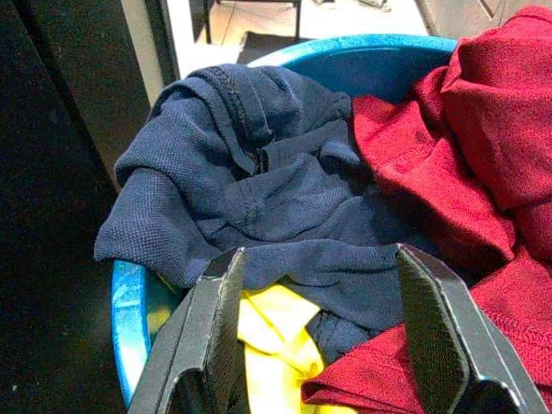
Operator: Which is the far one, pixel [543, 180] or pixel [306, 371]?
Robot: pixel [306, 371]
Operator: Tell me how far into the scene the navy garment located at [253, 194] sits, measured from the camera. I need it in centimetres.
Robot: 21.3 cm
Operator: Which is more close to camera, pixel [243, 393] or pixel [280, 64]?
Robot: pixel [243, 393]
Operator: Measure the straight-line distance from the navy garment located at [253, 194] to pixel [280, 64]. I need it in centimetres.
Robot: 8.1 cm
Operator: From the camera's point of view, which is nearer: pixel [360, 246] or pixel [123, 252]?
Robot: pixel [123, 252]
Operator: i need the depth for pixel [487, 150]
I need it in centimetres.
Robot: 18.0 cm
